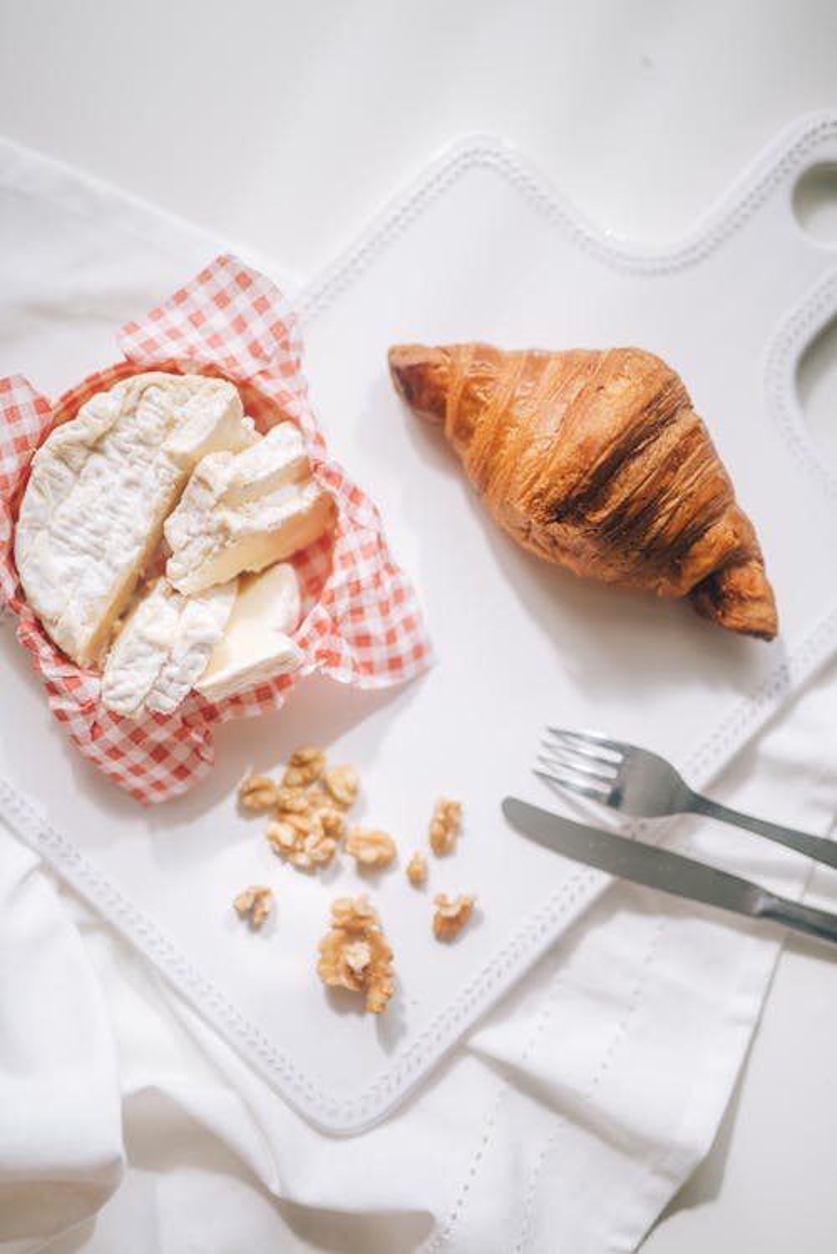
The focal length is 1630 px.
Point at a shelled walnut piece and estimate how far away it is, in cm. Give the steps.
Location: (357, 953)
Opposite edges: (342, 898), (374, 1013)
Size in the image = √((374 − 342)² + (1013 − 898)²) = 119 px
Actual size ≈ 3.9 cm
Distance from the camera = focal length × actual size / size in the image = 1630 × 3.9 / 119 = 53.4 cm
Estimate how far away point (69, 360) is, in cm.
55.4
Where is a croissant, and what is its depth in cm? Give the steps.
Location: (596, 471)
Opposite edges: (395, 347), (774, 601)
Size in the image = √((774 − 395)² + (601 − 347)²) = 456 px
Actual size ≈ 14.4 cm
Distance from the camera = focal length × actual size / size in the image = 1630 × 14.4 / 456 = 51.5 cm
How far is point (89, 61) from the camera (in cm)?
56.9
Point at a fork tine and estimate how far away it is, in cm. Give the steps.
Location: (573, 787)
Opposite edges: (534, 772), (606, 797)
Size in the image = √((606 − 534)² + (797 − 772)²) = 76 px
Actual size ≈ 2.5 cm
Distance from the camera = focal length × actual size / size in the image = 1630 × 2.5 / 76 = 53.6 cm
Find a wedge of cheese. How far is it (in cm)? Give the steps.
Location: (112, 496)
Opposite edges: (42, 620), (189, 375)
Size in the image = √((189 − 42)² + (620 − 375)²) = 286 px
Actual size ≈ 8.9 cm
Distance from the camera = focal length × actual size / size in the image = 1630 × 8.9 / 286 = 50.7 cm
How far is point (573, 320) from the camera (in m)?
0.555
